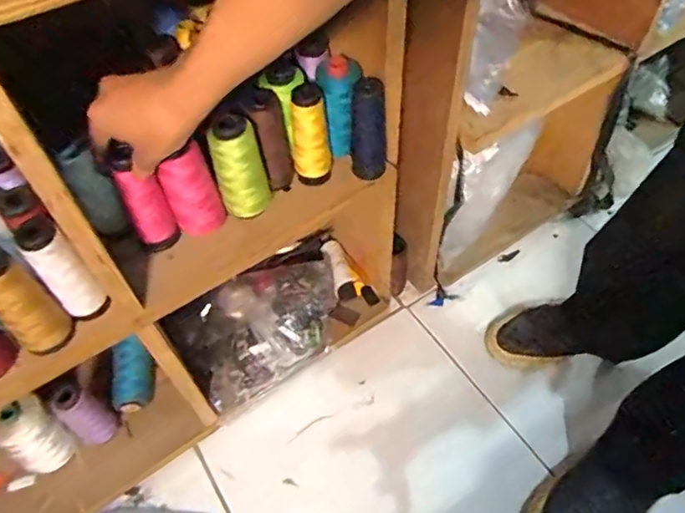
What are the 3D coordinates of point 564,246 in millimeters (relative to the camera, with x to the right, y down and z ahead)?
(419, -18, 1005)

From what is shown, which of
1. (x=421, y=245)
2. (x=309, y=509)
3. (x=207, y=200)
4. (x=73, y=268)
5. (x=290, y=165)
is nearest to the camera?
(x=73, y=268)

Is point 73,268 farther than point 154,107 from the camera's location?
Yes

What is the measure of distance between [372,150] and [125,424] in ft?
1.70

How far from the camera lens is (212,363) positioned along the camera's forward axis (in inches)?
30.79

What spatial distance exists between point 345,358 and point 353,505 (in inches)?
8.89

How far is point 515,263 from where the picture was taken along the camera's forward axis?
1000 mm

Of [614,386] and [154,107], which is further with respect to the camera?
[614,386]

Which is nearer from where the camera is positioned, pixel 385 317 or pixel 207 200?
pixel 207 200

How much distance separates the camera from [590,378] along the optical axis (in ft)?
2.72

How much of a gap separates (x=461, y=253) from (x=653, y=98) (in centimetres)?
56.3

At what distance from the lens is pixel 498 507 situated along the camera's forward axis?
0.74m

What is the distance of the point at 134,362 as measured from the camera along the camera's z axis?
0.78 metres

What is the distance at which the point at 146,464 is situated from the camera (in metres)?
0.75

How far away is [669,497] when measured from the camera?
2.274 feet

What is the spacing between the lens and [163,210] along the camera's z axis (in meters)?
0.53

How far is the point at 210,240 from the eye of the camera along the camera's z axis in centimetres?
58.8

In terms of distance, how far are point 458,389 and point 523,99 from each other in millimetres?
446

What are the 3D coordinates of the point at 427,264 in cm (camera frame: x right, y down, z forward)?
(14.7, 1.4, 92.3)

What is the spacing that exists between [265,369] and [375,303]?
0.750 ft

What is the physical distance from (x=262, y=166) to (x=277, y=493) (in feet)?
1.54

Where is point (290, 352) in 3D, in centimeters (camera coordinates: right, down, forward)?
(-7.5, 13.9, 77.9)

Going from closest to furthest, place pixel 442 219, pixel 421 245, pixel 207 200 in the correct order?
pixel 207 200
pixel 442 219
pixel 421 245
